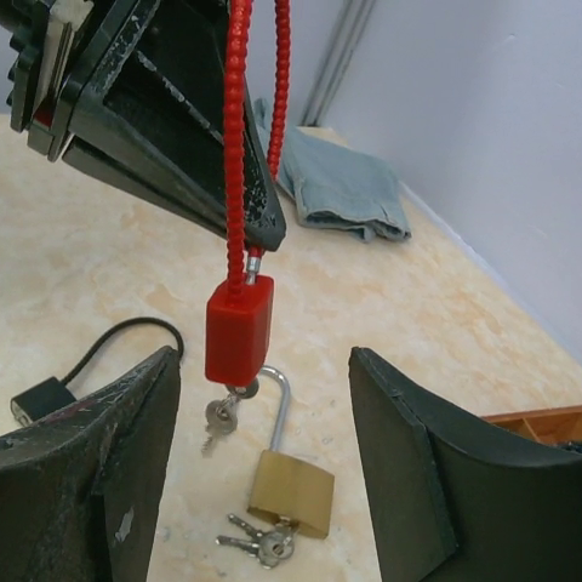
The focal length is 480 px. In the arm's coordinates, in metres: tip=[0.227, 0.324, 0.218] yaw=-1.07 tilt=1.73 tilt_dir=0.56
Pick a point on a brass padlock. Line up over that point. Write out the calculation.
Brass padlock: at (290, 491)
Spot straight below the gripper: (250, 393)
Gap right in the picture ≈ 0.079 m
Gap up in the picture ≈ 0.059 m (measured parallel to the ground, though from here the point appears below the landing spot)
Picture right, in the arm's axes = (cos(yaw), sin(yaw)) = (cos(-1.07), sin(-1.07)) = (0.480, -0.877)
Picture up, in the arm's axes = (-sin(yaw), cos(yaw)) = (0.877, 0.480)
Move = gap right × picture right + gap up × picture up = 0.079 × (0.480, -0.877) + 0.059 × (0.877, 0.480) = (0.090, -0.041) m
Target = tip + move = (0.227, 0.324) + (0.090, -0.041) = (0.317, 0.283) m
Length of the move = √(0.090² + (-0.041)²) = 0.099 m
Lined up to begin with (within 0.02 m)? 0.099 ≥ 0.02, so no
